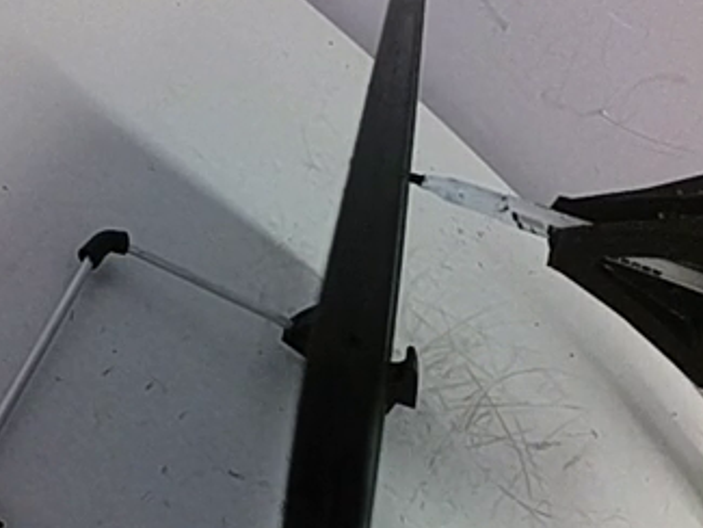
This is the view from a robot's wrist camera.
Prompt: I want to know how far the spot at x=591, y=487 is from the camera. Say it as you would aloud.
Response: Four hundred twenty-nine millimetres

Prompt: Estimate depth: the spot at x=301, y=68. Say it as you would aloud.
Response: Five hundred ninety millimetres

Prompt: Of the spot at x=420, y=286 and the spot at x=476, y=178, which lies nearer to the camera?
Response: The spot at x=420, y=286

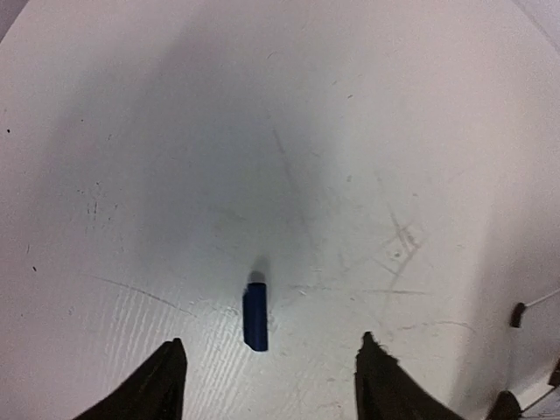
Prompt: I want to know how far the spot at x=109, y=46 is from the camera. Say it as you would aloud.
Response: One hundred sixty-nine millimetres

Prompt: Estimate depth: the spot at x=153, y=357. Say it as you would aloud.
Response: Seventy-seven millimetres

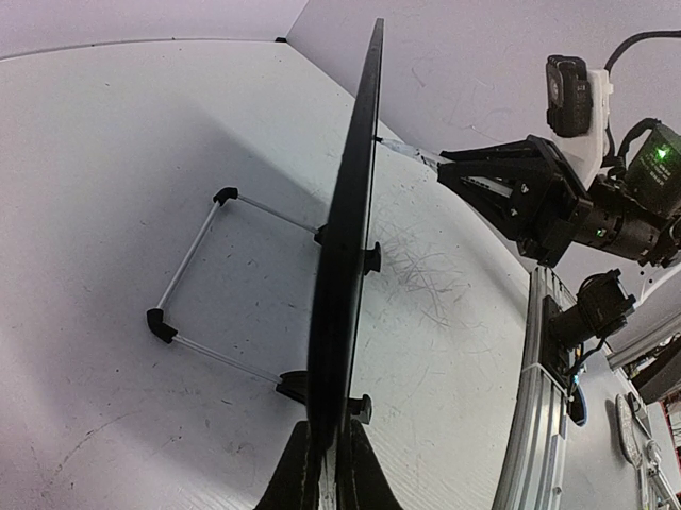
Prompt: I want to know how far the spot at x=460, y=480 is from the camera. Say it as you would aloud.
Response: Two hundred sixty-nine millimetres

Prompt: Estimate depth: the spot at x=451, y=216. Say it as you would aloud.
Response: Five hundred seventy-eight millimetres

